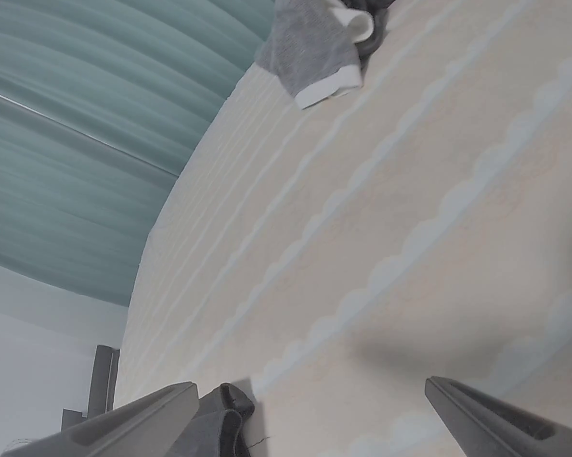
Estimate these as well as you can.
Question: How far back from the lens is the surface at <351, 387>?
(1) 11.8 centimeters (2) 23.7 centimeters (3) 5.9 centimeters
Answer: 1

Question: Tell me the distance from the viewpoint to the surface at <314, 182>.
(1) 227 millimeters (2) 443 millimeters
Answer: 1

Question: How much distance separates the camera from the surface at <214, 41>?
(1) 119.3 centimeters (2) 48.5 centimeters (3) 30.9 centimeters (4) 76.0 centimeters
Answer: 1

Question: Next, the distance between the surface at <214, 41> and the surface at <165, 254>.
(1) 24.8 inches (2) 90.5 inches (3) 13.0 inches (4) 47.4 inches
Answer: 4

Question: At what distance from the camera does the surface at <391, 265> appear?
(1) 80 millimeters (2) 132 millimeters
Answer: 2

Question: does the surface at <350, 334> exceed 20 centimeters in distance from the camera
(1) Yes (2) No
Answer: 2

